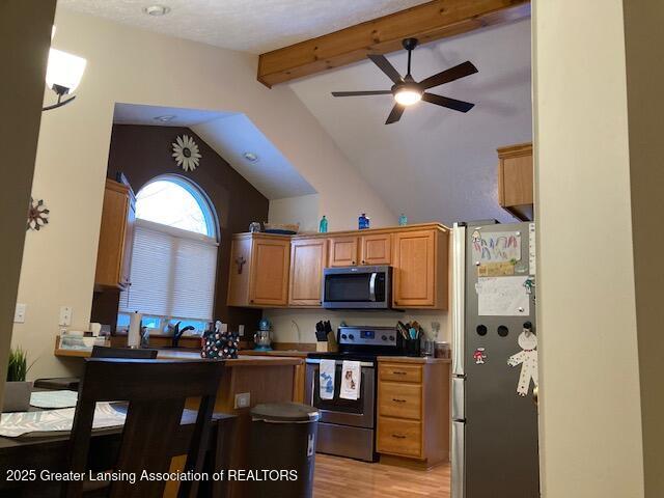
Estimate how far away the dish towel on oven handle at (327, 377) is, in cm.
494.1
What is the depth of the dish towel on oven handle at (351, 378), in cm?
480.9
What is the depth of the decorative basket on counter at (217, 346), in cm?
275.6
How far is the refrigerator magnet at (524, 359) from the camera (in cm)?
299.4
